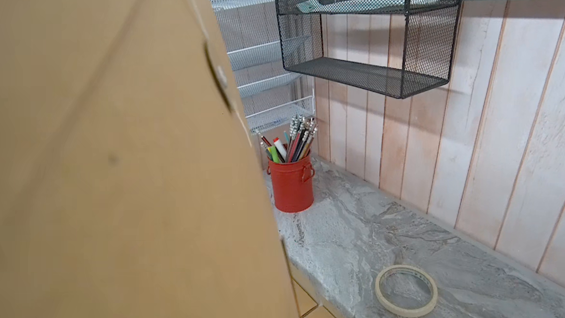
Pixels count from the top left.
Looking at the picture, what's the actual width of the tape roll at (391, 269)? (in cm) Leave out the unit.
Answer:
9.4
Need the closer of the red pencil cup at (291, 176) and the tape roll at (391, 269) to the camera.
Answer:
tape roll
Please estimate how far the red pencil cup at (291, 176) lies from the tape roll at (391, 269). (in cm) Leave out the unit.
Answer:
26.5
